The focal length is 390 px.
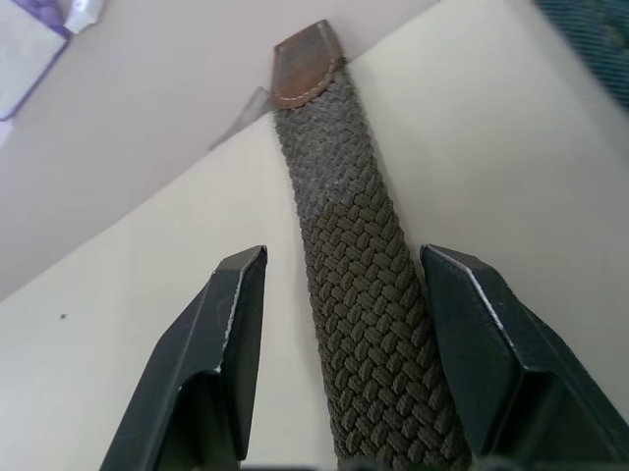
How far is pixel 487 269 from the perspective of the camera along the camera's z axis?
0.07m

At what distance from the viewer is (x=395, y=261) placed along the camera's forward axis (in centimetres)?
9.3

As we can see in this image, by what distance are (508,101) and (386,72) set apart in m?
0.04

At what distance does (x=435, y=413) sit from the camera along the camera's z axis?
0.08 m

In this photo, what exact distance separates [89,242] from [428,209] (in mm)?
193

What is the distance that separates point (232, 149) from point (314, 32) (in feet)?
0.19

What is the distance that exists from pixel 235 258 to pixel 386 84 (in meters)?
0.08

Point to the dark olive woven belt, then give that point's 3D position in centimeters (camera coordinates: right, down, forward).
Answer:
(345, 235), at (0.8, 0.1, 10.1)

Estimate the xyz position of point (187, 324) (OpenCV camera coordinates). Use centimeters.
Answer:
(-2.2, 1.6, 6.7)

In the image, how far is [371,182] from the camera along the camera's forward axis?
0.11 metres

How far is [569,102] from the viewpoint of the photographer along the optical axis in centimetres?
9.5

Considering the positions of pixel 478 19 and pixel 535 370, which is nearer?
pixel 535 370

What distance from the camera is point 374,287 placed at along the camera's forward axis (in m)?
0.09

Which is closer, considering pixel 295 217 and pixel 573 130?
pixel 573 130

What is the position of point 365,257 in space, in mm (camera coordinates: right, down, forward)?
(13, 6, 96)

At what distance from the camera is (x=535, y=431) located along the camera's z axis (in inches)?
2.39

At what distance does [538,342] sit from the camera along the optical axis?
6.1 centimetres

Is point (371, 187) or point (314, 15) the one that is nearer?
point (371, 187)
